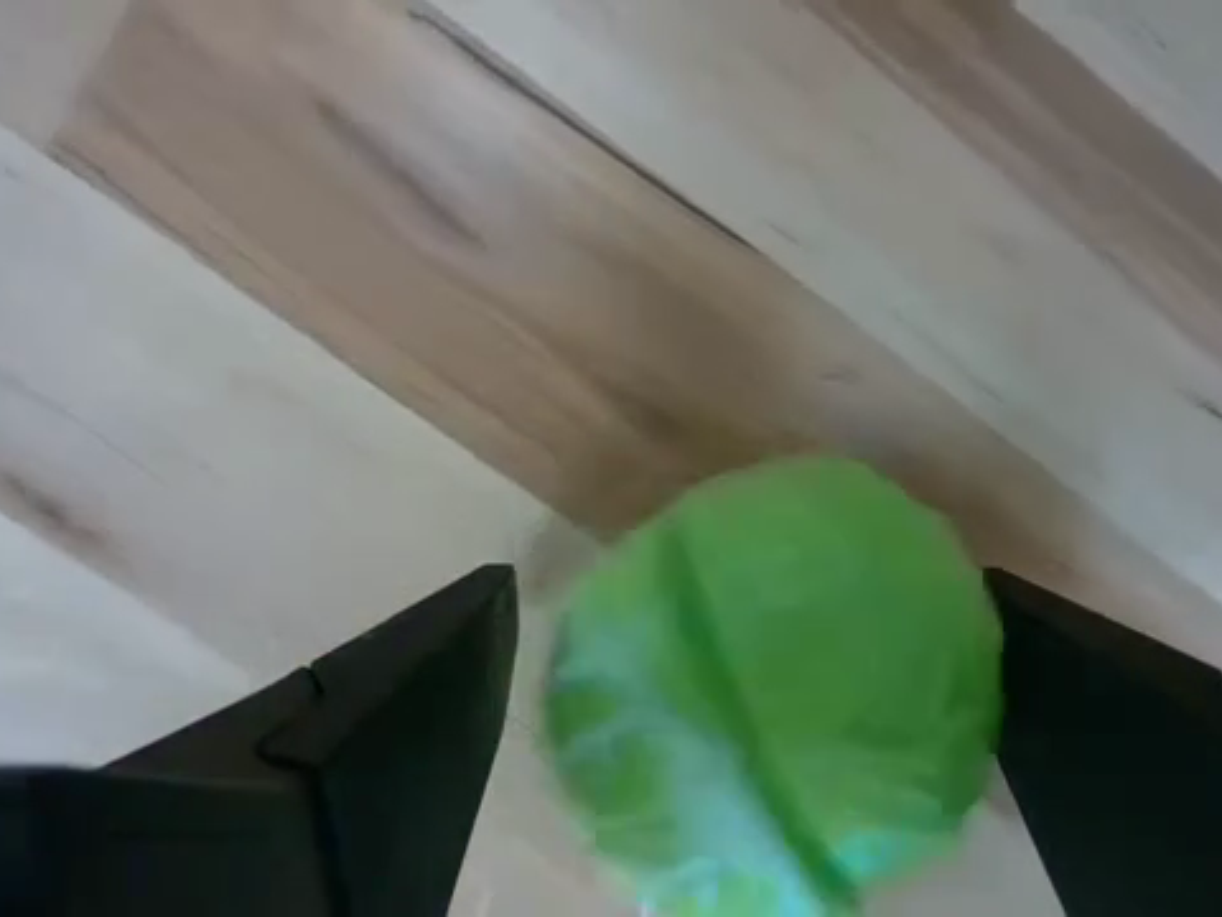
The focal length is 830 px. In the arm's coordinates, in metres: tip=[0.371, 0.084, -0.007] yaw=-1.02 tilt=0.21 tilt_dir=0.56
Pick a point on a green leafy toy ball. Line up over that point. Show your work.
Green leafy toy ball: at (775, 676)
Spot straight below the gripper: (759, 610)
Offset right in the picture ≈ 0.000 m
Offset up in the picture ≈ 0.000 m
Picture right, in the arm's axes = (cos(yaw), sin(yaw)) = (cos(-1.02), sin(-1.02)) = (0.523, -0.852)
Picture up, in the arm's axes = (-sin(yaw), cos(yaw)) = (0.852, 0.523)
Move = offset right × picture right + offset up × picture up = 0.000 × (0.523, -0.852) + 0.000 × (0.852, 0.523) = (0.000, 0.000) m
Target = tip + move = (0.371, 0.084) + (0.000, 0.000) = (0.371, 0.084) m
Distance to move = √(0.000² + 0.000²) = 0.000 m
Lined up to begin with (within 0.02 m)? 0.000 < 0.02, so yes
